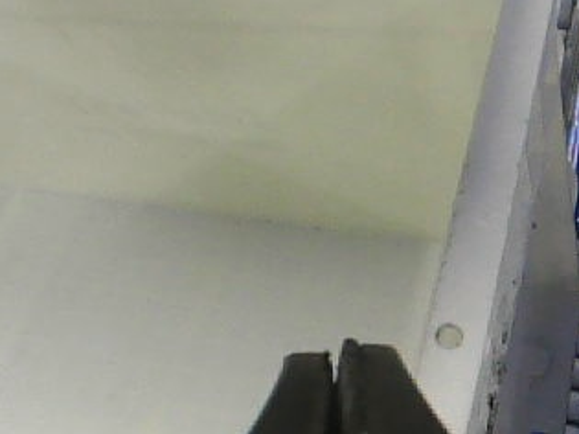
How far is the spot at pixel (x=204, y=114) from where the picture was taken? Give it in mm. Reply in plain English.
The z-distance from the camera to the spot at pixel (x=204, y=114) is 429 millimetres.
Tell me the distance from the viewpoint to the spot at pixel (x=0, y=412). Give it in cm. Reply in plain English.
Relative to the camera, the spot at pixel (x=0, y=412) sits at a depth of 49 centimetres.
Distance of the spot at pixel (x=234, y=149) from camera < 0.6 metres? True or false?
true
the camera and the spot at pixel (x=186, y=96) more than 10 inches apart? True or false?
true
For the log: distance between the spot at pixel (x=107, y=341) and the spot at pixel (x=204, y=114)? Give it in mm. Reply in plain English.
The spot at pixel (x=107, y=341) and the spot at pixel (x=204, y=114) are 142 millimetres apart.
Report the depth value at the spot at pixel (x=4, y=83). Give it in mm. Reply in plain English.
The depth of the spot at pixel (x=4, y=83) is 463 millimetres.
